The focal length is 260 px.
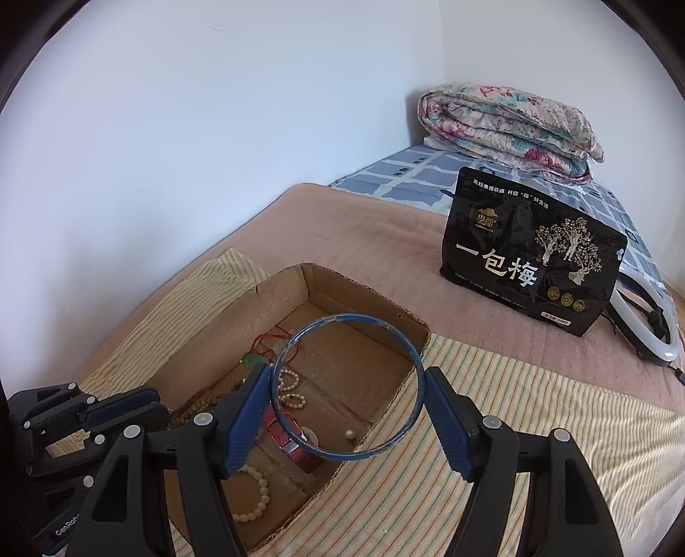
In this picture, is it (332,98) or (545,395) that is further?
(332,98)

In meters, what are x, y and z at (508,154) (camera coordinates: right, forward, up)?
(0.611, 0.732, 0.535)

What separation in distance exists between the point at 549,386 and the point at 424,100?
0.995m

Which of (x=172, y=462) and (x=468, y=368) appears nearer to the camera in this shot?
(x=172, y=462)

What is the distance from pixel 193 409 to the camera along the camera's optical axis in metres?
0.221

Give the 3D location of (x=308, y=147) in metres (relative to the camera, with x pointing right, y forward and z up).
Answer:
(-0.087, 0.559, 0.365)

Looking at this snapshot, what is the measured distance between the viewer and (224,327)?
0.248 m

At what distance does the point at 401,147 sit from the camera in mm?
910

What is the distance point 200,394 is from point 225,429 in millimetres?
212

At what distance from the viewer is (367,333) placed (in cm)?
28.0

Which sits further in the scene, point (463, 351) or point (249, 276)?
point (249, 276)

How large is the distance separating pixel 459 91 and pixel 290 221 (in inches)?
31.77

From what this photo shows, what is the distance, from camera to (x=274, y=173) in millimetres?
521

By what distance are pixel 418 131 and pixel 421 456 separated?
120.2 centimetres

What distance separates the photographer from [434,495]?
0.163 metres

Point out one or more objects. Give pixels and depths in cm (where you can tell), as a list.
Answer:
- black snack bag (531, 257): 25.4 cm
- open cardboard box (278, 296): 29.0 cm
- white ring light (644, 329)
- thin blue bangle (411, 358)

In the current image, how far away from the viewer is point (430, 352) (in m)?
0.266

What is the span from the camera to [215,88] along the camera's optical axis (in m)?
0.314
